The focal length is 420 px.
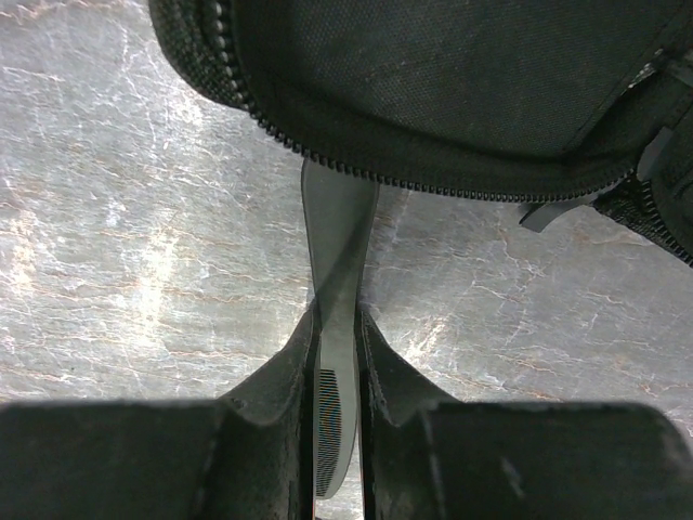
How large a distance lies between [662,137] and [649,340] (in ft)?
0.290

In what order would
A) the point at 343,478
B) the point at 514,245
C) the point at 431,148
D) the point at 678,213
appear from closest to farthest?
1. the point at 431,148
2. the point at 678,213
3. the point at 514,245
4. the point at 343,478

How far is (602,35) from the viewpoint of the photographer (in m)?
0.080

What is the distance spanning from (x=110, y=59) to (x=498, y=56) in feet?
0.291

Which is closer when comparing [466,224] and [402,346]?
[466,224]

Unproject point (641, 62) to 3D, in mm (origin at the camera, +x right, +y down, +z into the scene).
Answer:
(60, -40, 85)

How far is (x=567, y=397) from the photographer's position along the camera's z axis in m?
0.172

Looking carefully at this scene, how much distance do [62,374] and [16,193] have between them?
9.4 cm

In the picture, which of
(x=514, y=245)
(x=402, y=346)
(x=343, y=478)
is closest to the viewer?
(x=514, y=245)

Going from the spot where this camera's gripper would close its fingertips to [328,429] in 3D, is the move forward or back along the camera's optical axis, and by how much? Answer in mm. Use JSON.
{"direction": "forward", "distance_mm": 36}

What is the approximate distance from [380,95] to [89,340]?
157mm

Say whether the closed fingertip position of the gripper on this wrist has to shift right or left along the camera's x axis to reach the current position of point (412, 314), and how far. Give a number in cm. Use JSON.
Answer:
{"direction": "right", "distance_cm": 2.5}

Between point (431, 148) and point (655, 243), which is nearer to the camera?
point (431, 148)

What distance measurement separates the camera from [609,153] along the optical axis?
0.093 meters

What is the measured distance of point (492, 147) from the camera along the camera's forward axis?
0.088 metres

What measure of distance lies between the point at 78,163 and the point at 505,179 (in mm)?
114

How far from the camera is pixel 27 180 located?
0.407 ft

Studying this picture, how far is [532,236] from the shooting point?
0.409 feet

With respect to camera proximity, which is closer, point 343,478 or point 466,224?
point 466,224

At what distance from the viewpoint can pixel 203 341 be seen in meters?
0.165

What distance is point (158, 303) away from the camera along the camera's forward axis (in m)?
0.153

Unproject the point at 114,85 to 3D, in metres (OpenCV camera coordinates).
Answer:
(-0.058, -0.044, 0.105)

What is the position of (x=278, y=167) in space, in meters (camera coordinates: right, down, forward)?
(-0.018, -0.026, 0.116)

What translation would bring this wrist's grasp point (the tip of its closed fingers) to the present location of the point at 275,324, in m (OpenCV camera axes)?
(-0.023, 0.003, 0.007)

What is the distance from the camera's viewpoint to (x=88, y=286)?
0.150m

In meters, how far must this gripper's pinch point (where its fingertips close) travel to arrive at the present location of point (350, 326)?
0.005

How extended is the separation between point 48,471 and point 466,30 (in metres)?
0.080
